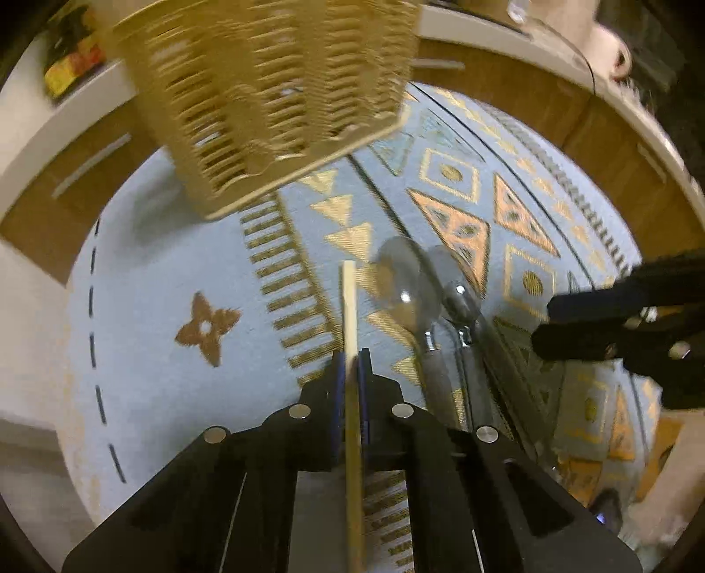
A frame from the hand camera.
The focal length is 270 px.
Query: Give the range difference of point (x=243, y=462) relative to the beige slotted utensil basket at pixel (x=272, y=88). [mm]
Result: About -44 mm
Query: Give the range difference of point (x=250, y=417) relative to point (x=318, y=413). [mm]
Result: About 36 mm
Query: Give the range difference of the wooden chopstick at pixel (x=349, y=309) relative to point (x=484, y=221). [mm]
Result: About -28 mm
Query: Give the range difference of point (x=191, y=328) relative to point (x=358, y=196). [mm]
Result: About -38 mm
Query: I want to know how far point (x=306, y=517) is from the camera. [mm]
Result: About 98 mm
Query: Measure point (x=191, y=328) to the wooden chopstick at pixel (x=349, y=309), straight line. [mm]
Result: About 90 mm
